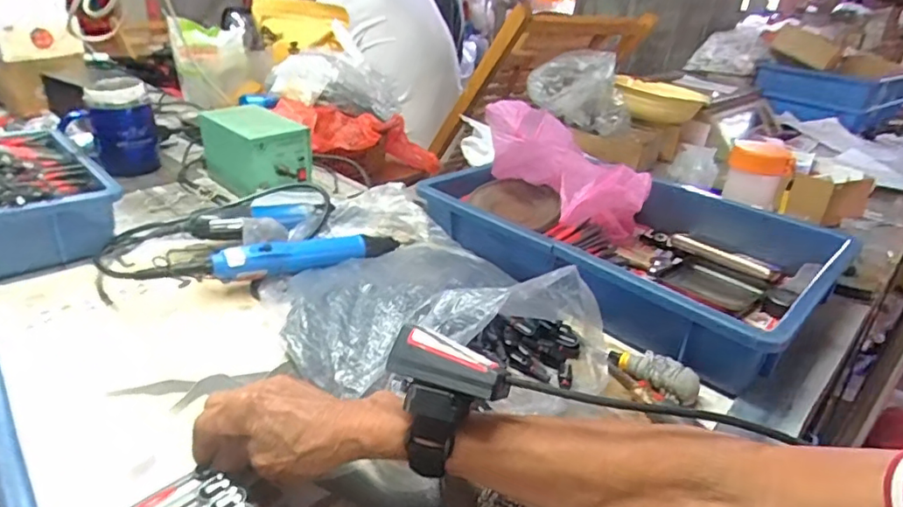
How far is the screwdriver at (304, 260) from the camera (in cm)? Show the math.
Opposite edges: (210, 266), (399, 244)
Actual span parallel to the image plane ≈ 20.7 cm
Apparent span = √((399 - 210)² + (266 - 244)²) = 190 px
Focal length ≈ 570 px
Distance = focal length · actual span / apparent span = 570 · 20.7 / 190 = 62.1 cm
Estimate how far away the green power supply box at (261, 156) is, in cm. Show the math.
Opposite edges: (203, 151), (312, 151)
Actual span parallel to the image plane ≈ 15.8 cm
Apparent span = 312 - 203 = 109 px
Distance = focal length · actual span / apparent span = 570 · 15.8 / 109 = 82.6 cm
